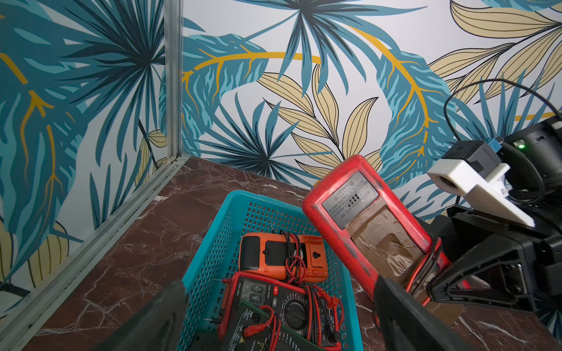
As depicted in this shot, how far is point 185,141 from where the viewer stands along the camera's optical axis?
67.7 cm

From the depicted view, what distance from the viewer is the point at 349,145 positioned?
0.661 m

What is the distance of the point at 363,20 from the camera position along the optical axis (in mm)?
494

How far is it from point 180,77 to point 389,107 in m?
0.627

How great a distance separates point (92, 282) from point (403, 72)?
81.7 cm

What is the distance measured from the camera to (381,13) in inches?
19.15

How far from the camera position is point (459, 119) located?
60.7cm

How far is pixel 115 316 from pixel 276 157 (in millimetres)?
528

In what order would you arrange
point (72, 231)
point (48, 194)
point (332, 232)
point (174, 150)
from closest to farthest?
point (332, 232)
point (48, 194)
point (72, 231)
point (174, 150)

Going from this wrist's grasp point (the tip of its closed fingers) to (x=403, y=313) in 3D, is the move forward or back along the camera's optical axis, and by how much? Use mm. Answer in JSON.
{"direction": "back", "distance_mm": 24}

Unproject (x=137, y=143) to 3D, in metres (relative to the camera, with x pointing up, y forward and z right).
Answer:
(0.075, 0.504, -0.367)

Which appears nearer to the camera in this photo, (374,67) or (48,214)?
(48,214)

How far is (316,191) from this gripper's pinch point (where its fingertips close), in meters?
0.127

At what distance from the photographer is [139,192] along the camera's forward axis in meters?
0.549

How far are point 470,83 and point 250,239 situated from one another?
28.24 inches

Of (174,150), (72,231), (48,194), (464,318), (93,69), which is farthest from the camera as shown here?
(174,150)

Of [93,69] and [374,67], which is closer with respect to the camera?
[93,69]

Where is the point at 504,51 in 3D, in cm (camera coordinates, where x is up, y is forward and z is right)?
(30.4, 51.5, 58.9)

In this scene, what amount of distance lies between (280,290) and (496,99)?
0.783 metres

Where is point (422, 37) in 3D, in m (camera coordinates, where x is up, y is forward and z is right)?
(0.332, 0.507, 0.366)

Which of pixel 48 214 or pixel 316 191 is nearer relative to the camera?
pixel 316 191

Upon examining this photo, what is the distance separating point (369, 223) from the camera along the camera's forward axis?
0.206m

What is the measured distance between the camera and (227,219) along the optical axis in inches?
15.85

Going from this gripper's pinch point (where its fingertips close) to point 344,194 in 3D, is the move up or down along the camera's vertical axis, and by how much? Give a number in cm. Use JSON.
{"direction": "up", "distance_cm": 3.0}

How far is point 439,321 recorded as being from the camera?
0.210ft

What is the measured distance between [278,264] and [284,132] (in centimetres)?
40.5

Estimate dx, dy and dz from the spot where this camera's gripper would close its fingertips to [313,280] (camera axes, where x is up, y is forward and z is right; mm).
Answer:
(-139, 280, 63)
